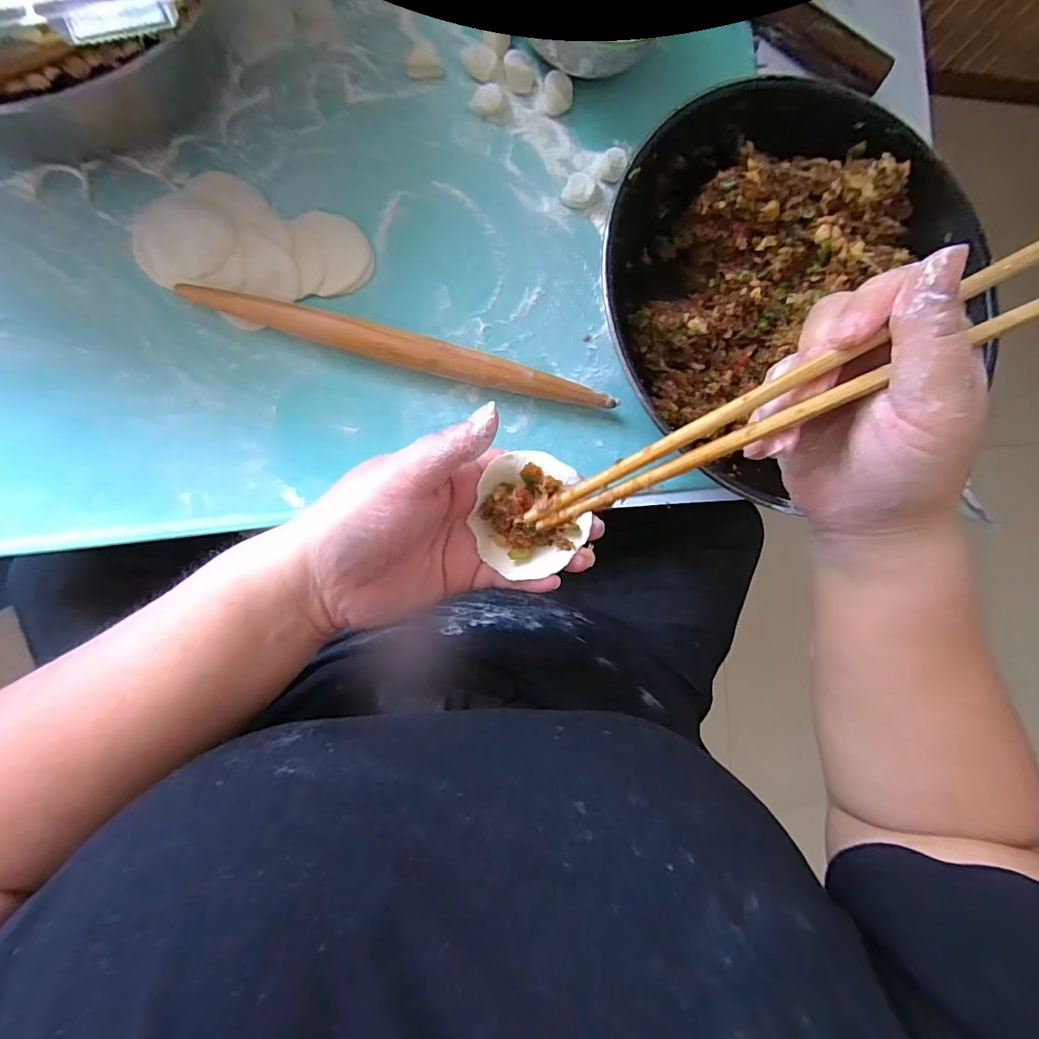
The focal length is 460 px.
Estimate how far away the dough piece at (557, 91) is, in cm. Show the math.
Edges: (554, 69), (554, 118)
True span ≈ 4.1 cm
Span in the image = 118 - 69 = 49 px
Distance from the camera = focal length × true span / span in the image = 460 × 4.1 / 49 = 38.5 cm
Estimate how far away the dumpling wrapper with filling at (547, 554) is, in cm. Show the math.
Edges: (530, 450), (530, 580)
True span ≈ 6.4 cm
Span in the image = 580 - 450 = 130 px
Distance from the camera = focal length × true span / span in the image = 460 × 6.4 / 130 = 22.6 cm
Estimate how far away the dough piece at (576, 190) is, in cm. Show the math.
Edges: (578, 171), (578, 210)
True span ≈ 3.3 cm
Span in the image = 210 - 171 = 39 px
Distance from the camera = focal length × true span / span in the image = 460 × 3.3 / 39 = 38.9 cm
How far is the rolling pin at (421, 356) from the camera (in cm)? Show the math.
Edges: (175, 292), (615, 402)
True span ≈ 34.6 cm
Span in the image = √((615 - 175)² + (402 - 292)²) = 454 px
Distance from the camera = focal length × true span / span in the image = 460 × 34.6 / 454 = 35.1 cm
